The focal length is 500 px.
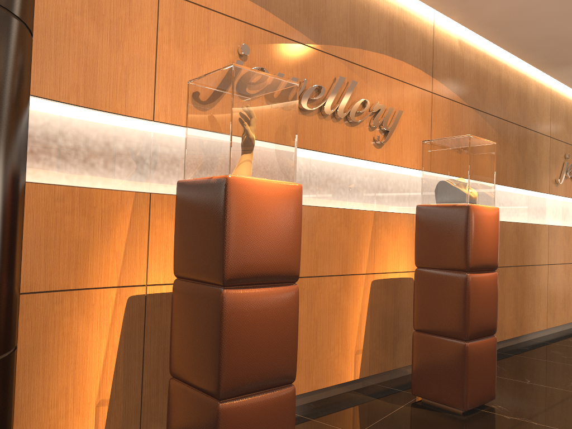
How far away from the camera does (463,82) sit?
197 inches

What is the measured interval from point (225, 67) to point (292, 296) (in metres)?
1.11

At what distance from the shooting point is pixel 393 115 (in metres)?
4.24

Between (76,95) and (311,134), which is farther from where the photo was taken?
(311,134)

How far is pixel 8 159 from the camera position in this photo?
121 centimetres

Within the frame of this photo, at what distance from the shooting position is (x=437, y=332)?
12.0ft

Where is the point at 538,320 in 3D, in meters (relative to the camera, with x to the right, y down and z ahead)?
(3.18, 1.34, 6.23)

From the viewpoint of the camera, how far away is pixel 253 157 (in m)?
2.27

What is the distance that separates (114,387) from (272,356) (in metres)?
0.95

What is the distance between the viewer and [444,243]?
3.64 m

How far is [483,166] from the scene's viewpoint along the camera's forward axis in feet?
12.1

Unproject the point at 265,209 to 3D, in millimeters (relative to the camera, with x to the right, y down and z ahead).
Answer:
(-93, -24, 2256)

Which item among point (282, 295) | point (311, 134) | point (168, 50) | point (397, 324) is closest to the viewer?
point (282, 295)

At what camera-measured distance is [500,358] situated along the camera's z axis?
519 cm

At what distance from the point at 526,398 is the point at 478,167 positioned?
188cm

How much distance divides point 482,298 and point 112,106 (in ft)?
9.17

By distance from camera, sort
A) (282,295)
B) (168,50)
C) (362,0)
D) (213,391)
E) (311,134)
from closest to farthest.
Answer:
(213,391) < (282,295) < (168,50) < (311,134) < (362,0)

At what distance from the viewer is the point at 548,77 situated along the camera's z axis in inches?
253

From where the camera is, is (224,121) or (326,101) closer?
(224,121)

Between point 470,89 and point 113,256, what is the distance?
13.3ft

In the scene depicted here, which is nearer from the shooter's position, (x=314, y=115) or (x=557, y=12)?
(x=314, y=115)

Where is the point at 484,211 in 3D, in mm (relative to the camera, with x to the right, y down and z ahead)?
(1453, -22, 3625)

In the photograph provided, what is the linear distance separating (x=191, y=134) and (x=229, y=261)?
0.71m
